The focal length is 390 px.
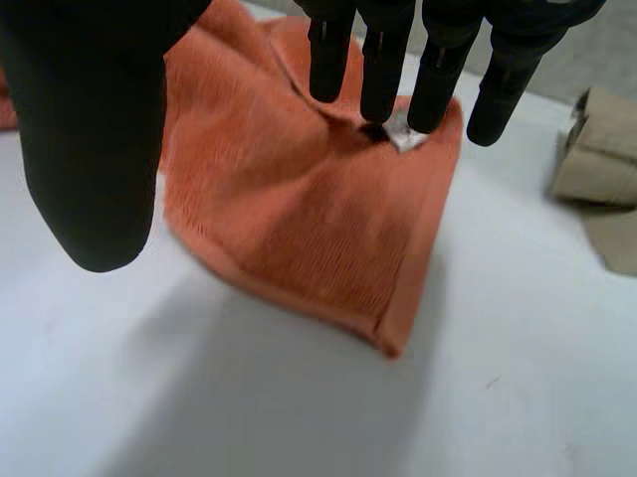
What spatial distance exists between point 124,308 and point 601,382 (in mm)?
204

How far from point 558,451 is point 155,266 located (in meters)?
0.17

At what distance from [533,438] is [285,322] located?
4.06 inches

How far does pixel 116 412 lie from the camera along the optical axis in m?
0.12

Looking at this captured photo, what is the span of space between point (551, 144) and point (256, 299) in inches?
15.09

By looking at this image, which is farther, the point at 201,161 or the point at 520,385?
the point at 201,161

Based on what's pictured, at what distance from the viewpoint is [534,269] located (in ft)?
0.74

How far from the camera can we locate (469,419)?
0.476 feet

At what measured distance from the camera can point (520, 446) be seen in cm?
14.1

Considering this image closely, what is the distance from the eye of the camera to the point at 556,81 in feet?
1.91

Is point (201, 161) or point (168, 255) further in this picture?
point (201, 161)

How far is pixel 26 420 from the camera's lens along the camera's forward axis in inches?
4.66

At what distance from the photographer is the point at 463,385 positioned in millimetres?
156

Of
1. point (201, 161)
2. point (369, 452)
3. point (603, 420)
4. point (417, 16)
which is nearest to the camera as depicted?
point (369, 452)

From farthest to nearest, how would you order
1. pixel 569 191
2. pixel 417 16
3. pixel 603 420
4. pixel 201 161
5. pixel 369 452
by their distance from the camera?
pixel 417 16, pixel 569 191, pixel 201 161, pixel 603 420, pixel 369 452

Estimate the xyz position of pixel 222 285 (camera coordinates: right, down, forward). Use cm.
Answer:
(-4.0, 2.2, 16.9)

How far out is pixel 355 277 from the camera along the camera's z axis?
19.1 cm

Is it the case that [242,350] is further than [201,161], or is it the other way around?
[201,161]

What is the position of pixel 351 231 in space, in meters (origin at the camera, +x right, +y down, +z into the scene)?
(0.020, -0.002, 0.213)

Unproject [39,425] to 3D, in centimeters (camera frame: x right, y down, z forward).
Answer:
(-8.4, 5.8, 11.8)

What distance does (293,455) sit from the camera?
0.408 feet

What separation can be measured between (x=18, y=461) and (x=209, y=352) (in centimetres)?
6.0

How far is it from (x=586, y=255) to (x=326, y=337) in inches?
7.56
